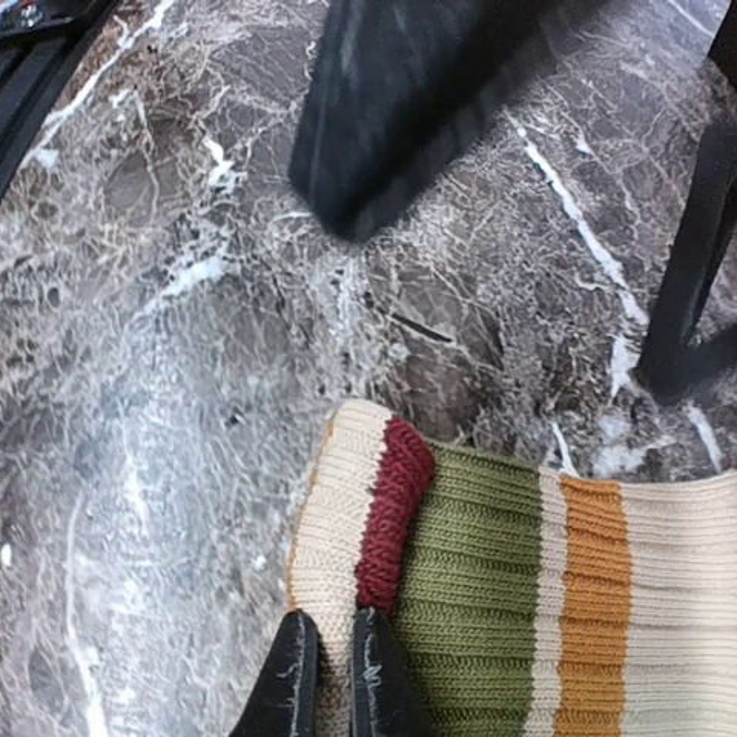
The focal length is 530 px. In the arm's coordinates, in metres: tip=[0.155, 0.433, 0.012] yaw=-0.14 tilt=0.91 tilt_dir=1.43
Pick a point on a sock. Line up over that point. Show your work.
Sock: pixel (562, 605)
Where the gripper would land: (333, 636)
Offset right in the image ≈ 0.049 m
Offset up in the image ≈ 0.003 m
Image right, in the arm's axes = (cos(yaw), sin(yaw)) = (cos(-0.14), sin(-0.14)) = (0.990, -0.140)
Image up, in the arm's axes = (-sin(yaw), cos(yaw)) = (0.140, 0.990)
Move = offset right * image right + offset up * image up = 0.049 * (0.990, -0.140) + 0.003 * (0.140, 0.990) = (0.049, -0.004) m
Target = tip + move = (0.155, 0.433) + (0.049, -0.004) = (0.204, 0.429) m
Length of the move = sqrt(0.049^2 + (-0.004)^2) = 0.049 m
Lined up before moving (within 0.02 m)? 0.049 >= 0.02, so no
